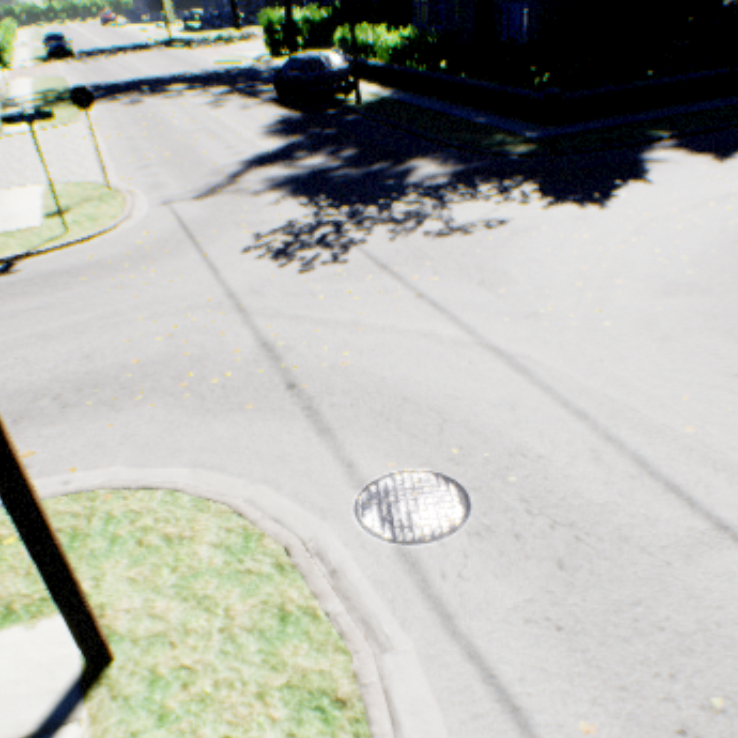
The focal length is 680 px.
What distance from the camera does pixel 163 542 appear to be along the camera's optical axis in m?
6.26

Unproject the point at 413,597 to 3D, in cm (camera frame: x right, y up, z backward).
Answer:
(38, -193, -551)

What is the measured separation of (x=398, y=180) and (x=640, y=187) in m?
5.61

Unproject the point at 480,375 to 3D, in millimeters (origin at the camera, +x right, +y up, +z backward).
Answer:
(1421, -126, -8780)

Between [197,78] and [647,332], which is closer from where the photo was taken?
[647,332]

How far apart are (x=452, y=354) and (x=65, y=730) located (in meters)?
6.46

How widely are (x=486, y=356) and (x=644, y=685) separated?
5.29 m

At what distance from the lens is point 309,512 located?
660cm

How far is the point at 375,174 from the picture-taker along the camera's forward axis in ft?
61.0

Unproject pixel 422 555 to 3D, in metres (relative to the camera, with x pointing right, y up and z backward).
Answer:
(0.49, -1.68, -5.95)

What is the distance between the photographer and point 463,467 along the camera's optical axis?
23.1ft

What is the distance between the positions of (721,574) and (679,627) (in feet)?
2.54

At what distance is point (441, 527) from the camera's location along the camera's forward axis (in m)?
6.26

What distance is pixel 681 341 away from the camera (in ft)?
30.1

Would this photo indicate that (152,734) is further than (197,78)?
No

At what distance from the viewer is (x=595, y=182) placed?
16.2 metres

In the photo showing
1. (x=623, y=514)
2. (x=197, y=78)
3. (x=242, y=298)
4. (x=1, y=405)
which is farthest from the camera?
(x=197, y=78)

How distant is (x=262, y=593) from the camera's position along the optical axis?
5.55 meters

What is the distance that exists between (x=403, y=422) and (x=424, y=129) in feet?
55.2

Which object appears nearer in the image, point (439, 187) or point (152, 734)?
point (152, 734)

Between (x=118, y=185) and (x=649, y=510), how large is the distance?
17547mm

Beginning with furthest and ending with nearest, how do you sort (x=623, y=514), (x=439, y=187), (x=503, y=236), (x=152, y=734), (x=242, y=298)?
(x=439, y=187) > (x=503, y=236) > (x=242, y=298) > (x=623, y=514) > (x=152, y=734)

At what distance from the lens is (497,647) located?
496 centimetres
